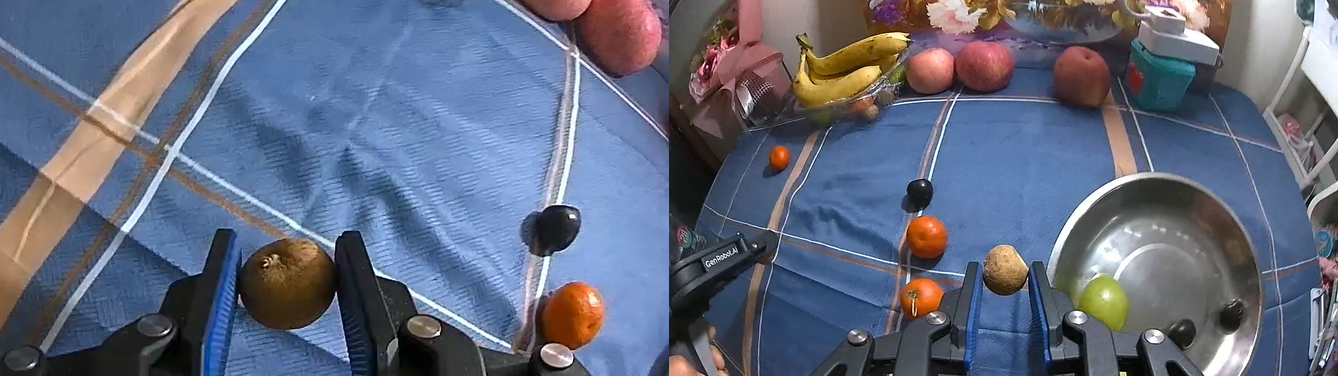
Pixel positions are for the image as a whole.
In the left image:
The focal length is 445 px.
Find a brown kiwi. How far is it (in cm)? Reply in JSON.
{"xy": [288, 284], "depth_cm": 10.5}
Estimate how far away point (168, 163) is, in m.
0.186
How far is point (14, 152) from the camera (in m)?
0.171
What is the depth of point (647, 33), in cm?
25.4
